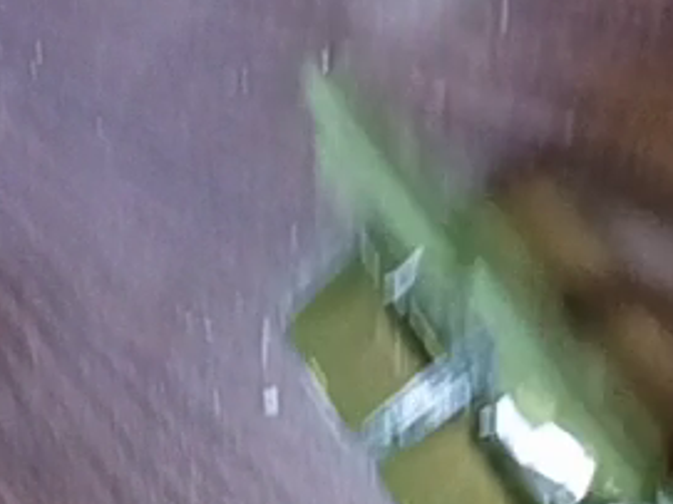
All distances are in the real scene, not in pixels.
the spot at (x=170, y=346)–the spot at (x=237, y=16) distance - 7.9 cm
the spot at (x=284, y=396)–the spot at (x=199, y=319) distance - 3.0 cm
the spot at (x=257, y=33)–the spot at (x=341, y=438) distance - 8.6 cm
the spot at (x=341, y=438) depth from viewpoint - 16.6 cm
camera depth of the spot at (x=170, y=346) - 20.0 cm
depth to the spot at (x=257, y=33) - 17.6 cm
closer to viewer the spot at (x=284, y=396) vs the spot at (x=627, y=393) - the spot at (x=627, y=393)
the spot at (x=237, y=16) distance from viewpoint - 18.0 cm
